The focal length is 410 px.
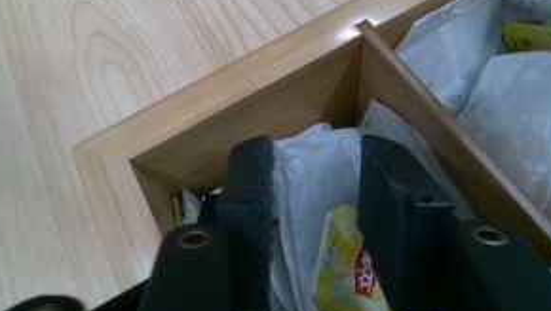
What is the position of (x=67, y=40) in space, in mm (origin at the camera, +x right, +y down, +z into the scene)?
(-111, -62, 219)

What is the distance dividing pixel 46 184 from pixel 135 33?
3.47 inches

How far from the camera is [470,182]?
96 mm

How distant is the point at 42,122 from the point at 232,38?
10.0 cm

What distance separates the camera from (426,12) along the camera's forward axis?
0.360ft

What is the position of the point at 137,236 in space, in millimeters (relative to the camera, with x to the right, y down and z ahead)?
(-30, 17, 90)

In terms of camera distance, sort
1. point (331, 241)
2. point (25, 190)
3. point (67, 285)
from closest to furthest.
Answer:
point (331, 241) → point (67, 285) → point (25, 190)

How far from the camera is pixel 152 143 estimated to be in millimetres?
98

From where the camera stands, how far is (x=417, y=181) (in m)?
0.072

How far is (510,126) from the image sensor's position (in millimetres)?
104

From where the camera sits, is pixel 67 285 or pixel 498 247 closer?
pixel 498 247

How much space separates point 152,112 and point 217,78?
0.059ft

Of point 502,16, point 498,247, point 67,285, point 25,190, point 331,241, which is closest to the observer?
point 498,247

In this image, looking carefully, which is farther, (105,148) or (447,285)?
(105,148)

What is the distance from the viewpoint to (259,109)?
0.107m

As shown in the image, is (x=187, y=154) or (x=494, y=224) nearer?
(x=494, y=224)

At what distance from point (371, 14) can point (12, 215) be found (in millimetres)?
169

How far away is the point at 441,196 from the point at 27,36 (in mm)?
237

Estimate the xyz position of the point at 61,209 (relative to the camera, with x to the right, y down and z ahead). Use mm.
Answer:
(-91, 23, 178)

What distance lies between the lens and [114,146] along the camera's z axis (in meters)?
0.099

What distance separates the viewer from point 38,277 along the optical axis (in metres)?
0.167

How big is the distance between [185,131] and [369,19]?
0.181 feet

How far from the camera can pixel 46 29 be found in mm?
225
